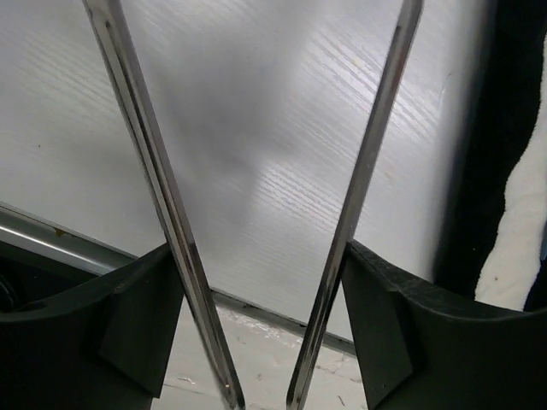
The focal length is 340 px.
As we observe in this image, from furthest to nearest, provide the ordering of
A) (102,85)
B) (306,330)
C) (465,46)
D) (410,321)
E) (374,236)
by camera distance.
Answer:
(306,330) > (374,236) > (465,46) > (102,85) > (410,321)

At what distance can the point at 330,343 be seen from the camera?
27.1cm

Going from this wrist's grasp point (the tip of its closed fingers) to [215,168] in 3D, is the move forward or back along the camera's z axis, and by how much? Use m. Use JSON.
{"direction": "forward", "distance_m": 0.036}

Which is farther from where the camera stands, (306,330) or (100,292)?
(306,330)

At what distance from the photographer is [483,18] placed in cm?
17.1

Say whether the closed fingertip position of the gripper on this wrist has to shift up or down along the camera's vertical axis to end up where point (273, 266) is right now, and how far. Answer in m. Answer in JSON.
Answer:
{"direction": "down", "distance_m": 0.021}

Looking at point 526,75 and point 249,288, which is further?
point 249,288

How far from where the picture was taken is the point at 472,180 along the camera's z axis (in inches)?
8.09

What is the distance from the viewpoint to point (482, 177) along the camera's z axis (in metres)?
0.205

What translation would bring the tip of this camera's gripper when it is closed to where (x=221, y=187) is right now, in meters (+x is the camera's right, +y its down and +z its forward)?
(-0.025, -0.029, 0.042)

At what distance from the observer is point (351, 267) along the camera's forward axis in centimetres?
13.2

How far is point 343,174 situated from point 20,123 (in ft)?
0.554

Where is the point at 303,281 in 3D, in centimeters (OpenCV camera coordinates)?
(2.0, 5.0, 23.4)

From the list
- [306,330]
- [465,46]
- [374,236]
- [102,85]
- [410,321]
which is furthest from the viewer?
[306,330]

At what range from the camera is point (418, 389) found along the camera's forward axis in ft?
0.243

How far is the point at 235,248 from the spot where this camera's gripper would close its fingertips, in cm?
6.6

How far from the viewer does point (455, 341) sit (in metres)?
0.057

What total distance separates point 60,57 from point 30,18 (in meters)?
0.017

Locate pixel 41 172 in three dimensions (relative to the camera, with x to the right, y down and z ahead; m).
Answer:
(-0.120, -0.019, 0.169)

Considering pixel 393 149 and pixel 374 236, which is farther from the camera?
pixel 374 236

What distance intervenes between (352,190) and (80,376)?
0.169 m

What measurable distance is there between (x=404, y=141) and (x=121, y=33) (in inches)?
6.21

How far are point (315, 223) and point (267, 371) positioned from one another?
0.138m

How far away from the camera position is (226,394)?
10.76 inches

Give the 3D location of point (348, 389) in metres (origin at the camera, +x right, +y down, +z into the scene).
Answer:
(0.065, 0.163, 0.300)

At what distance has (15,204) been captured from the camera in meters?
0.175

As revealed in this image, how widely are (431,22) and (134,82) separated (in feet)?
0.496
